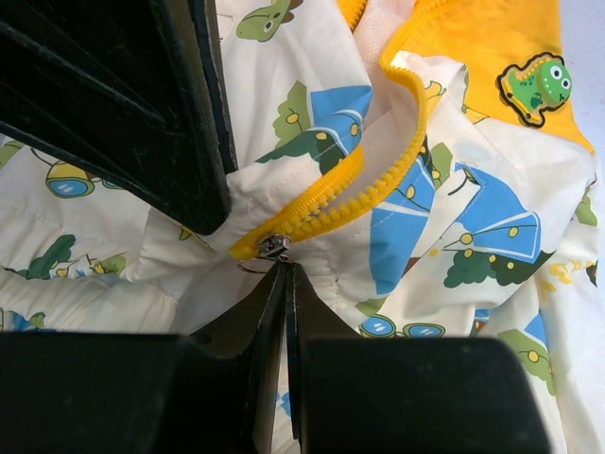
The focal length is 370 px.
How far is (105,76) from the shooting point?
0.293 ft

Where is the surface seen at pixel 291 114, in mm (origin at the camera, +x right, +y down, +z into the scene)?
(-5, -54, 169)

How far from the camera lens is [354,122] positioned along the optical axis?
14.1 centimetres

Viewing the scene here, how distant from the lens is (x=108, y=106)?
94 mm

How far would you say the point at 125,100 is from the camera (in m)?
0.093

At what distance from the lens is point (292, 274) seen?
129 mm

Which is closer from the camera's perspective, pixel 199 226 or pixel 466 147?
pixel 199 226

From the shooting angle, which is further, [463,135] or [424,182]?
[463,135]

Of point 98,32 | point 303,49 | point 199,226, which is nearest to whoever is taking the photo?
point 98,32

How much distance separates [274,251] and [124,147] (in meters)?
0.057

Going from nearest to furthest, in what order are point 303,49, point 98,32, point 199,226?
point 98,32, point 199,226, point 303,49

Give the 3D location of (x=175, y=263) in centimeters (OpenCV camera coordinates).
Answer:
(-4.7, 1.1, 13.6)

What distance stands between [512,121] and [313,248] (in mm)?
202

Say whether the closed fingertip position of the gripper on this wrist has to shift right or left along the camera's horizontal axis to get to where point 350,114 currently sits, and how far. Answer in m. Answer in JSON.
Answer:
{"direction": "right", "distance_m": 0.024}

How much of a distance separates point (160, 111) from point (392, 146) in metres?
0.136

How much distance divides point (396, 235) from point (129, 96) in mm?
95

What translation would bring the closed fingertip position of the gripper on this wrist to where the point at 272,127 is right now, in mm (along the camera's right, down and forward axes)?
(-8, -65, 21)

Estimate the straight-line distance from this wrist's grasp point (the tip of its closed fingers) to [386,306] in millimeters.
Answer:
83

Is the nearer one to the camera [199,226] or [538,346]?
[199,226]

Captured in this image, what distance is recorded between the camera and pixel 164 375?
0.122 ft

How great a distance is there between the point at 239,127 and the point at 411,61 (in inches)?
4.45

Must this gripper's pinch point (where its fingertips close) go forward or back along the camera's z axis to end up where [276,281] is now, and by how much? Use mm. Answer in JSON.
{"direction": "back", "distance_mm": 29}

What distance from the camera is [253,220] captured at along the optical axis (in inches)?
4.85

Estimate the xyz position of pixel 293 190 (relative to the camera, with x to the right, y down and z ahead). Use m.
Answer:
(-0.003, -0.014, 0.120)

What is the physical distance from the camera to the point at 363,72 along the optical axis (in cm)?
16.2

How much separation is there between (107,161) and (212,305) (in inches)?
3.73

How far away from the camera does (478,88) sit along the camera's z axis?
252mm
